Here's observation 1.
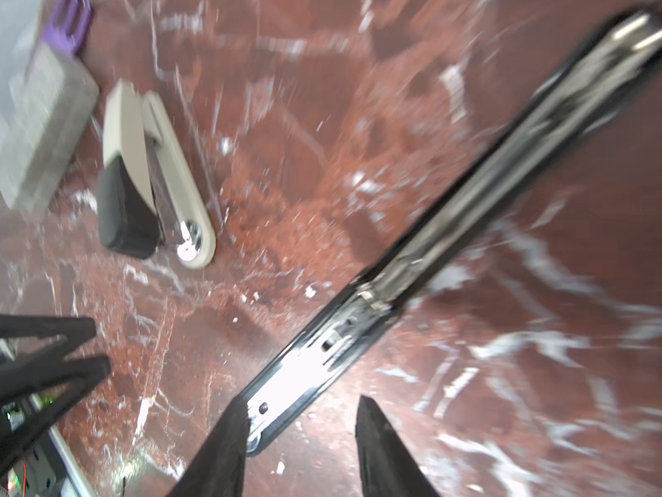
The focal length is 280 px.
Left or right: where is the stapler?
left
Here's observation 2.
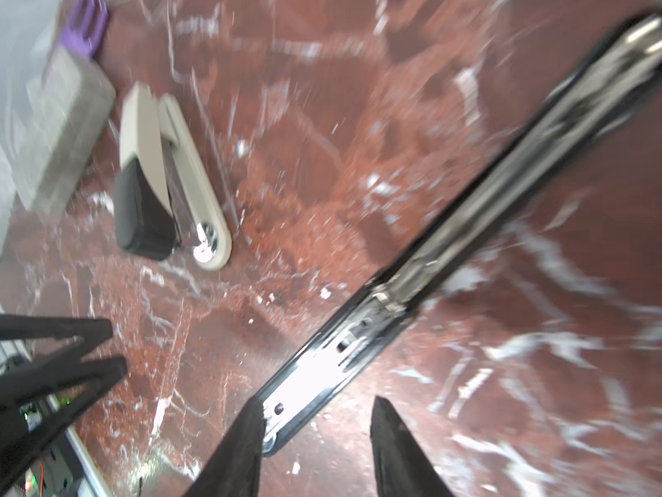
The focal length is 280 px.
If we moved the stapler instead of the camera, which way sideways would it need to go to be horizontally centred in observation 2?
right
